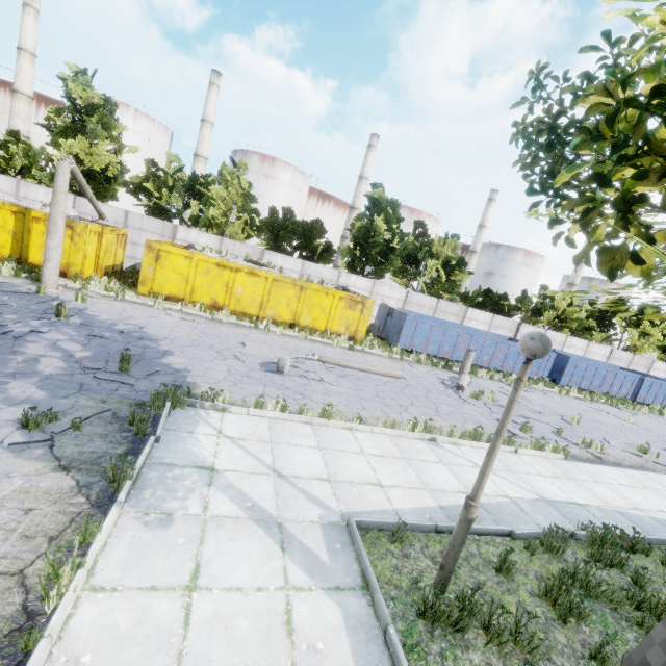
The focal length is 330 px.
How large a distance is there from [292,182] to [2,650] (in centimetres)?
5520

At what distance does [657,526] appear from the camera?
7543 millimetres

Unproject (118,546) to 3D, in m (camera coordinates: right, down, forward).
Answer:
(-2.37, 2.36, 3.67)

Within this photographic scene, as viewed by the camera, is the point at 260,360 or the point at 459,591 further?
the point at 260,360

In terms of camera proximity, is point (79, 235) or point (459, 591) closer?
point (459, 591)

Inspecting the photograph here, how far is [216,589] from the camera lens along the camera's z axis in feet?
11.5

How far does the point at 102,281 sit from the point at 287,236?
15.2 metres

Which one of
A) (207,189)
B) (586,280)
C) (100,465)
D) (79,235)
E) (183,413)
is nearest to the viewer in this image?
(100,465)

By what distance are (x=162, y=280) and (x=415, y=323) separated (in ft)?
45.3

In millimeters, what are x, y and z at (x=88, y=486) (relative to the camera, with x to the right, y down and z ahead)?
(-3183, 2002, 4344)

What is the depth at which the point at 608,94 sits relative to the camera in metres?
1.79

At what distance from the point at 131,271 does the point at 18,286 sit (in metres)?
7.54

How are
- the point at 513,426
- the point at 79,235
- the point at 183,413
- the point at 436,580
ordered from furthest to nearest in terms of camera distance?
the point at 79,235 → the point at 513,426 → the point at 183,413 → the point at 436,580

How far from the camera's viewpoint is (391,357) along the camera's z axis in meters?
17.8

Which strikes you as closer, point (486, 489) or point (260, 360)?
point (486, 489)

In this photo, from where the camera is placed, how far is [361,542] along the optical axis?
14.7ft

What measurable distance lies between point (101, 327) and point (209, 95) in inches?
1952

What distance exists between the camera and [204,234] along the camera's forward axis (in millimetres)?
22500

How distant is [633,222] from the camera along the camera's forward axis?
9.60ft

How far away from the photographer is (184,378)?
27.3ft

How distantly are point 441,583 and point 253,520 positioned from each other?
254cm

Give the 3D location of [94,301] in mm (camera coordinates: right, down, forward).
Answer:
(-9155, -1217, 12766)

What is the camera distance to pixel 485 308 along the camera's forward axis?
3241 centimetres
